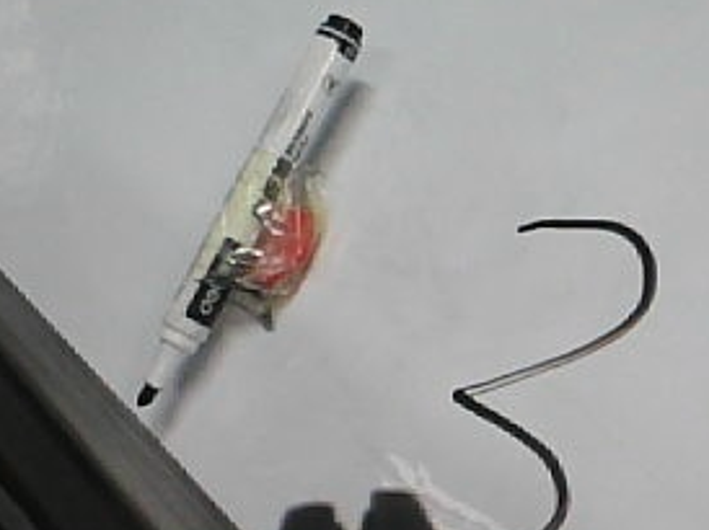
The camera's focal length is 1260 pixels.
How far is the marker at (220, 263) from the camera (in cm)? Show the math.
True size: about 13.8 cm
Edges: (148, 404), (346, 19)
Apparent size = sqrt((346 - 148)^2 + (404 - 19)^2) = 433 px
Distance from the camera = focal length * true size / apparent size = 1260 * 13.8 / 433 = 40.2 cm
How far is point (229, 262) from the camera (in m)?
0.396
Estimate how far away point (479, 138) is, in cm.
38.9
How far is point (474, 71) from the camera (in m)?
0.403
